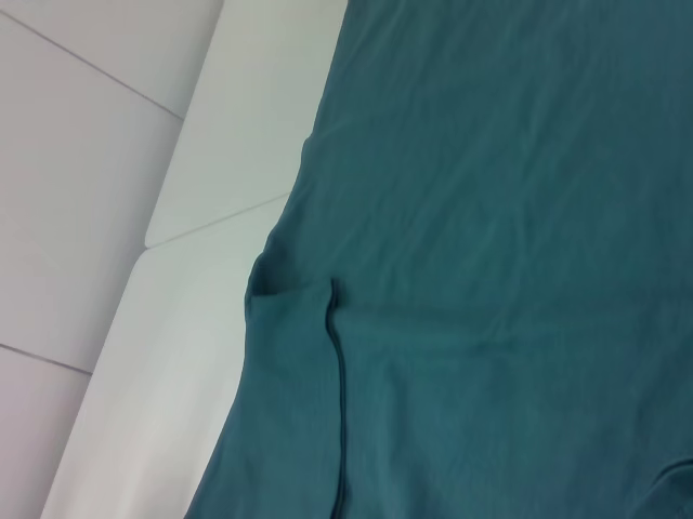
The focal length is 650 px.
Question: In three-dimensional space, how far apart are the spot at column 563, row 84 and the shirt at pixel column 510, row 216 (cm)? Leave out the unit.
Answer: 8.7

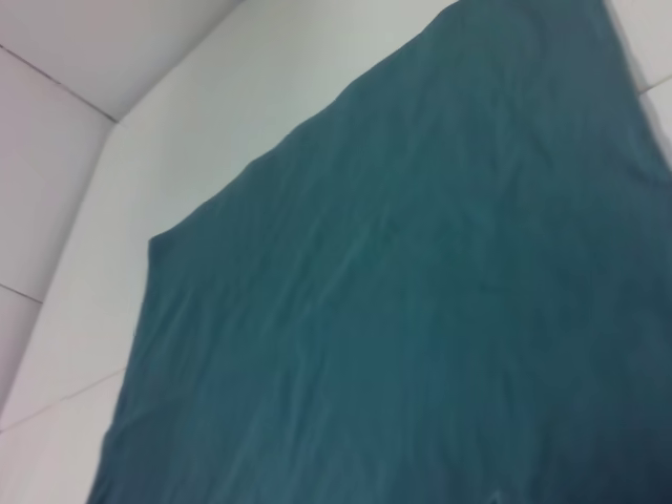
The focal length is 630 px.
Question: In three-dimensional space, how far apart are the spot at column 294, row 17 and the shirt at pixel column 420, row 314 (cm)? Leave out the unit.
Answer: 53.3

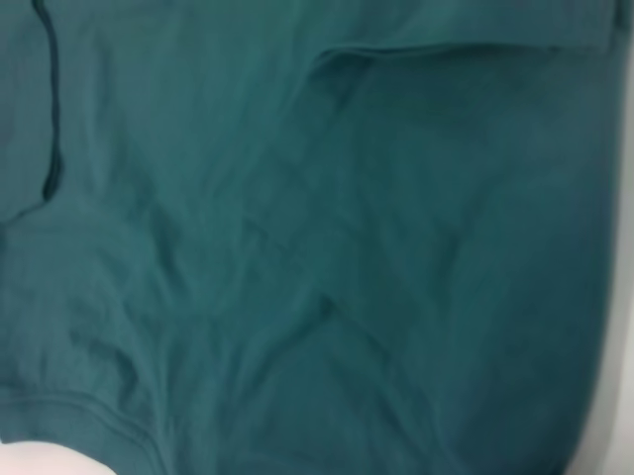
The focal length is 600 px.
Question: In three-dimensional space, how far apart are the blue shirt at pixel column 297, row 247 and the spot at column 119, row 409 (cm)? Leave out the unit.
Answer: 13.5

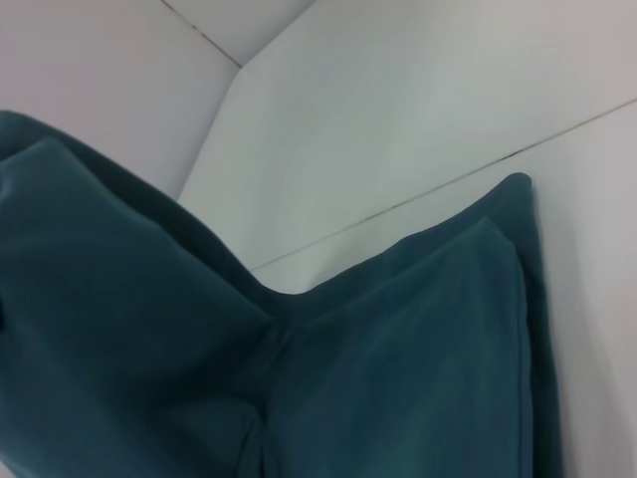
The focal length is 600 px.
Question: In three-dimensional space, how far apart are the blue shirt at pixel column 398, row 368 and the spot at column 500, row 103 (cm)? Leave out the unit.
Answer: 22.7

